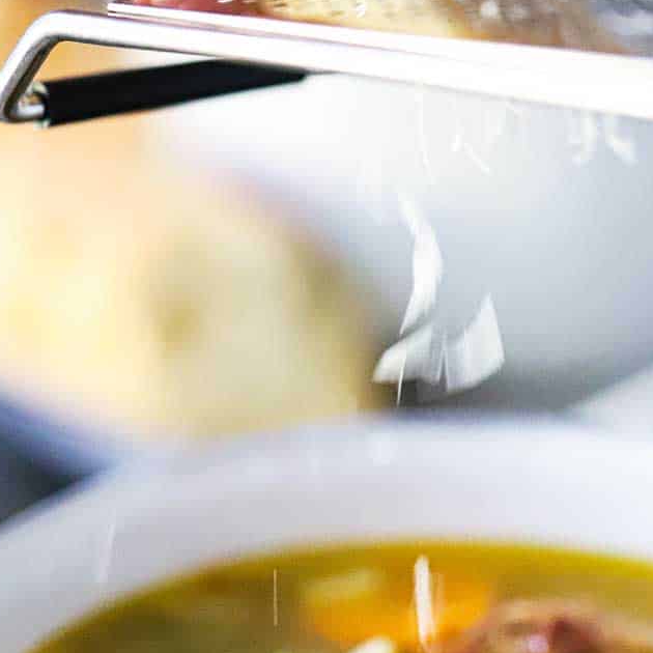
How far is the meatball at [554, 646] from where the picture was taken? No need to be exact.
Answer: 356 mm
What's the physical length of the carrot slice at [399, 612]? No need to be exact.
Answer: 25 mm
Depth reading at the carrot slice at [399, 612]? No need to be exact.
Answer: 364 mm
